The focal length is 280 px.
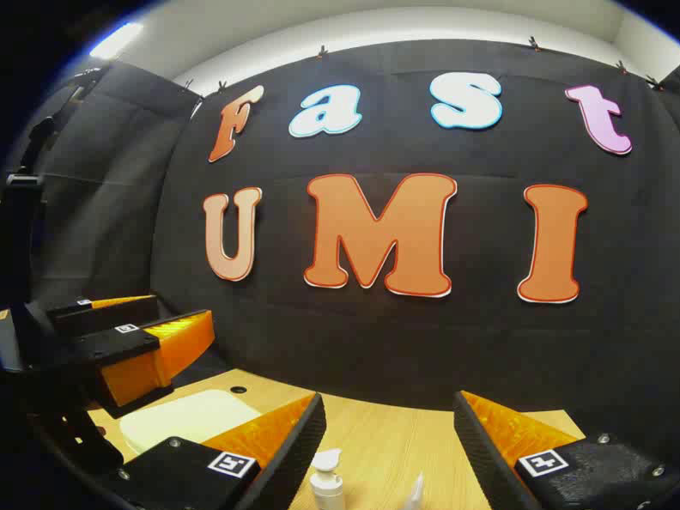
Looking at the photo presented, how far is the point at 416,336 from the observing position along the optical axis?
23.70 inches

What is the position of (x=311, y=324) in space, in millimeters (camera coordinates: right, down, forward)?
(-80, 208, 712)

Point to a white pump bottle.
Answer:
(328,488)

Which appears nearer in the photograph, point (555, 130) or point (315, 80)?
point (555, 130)

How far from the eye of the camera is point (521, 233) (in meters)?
0.498

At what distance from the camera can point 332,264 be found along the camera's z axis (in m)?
0.672

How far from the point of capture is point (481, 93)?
54.1 cm

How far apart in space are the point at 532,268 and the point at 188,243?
1064 mm

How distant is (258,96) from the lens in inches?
34.45

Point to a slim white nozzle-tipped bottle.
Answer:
[409,505]

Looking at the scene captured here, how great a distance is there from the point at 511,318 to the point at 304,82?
104.2 cm

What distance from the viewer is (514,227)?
50.4 cm

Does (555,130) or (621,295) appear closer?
(621,295)

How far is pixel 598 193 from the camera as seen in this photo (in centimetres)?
41.2

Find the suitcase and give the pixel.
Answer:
(118, 355)

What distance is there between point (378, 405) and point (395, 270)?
0.433 meters

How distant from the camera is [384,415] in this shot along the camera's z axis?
60.0 centimetres

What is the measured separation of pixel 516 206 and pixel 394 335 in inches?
17.39

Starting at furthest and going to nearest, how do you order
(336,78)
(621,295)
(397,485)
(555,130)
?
(336,78) > (555,130) > (621,295) > (397,485)

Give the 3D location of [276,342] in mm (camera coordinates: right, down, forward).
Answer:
(-193, 283, 763)
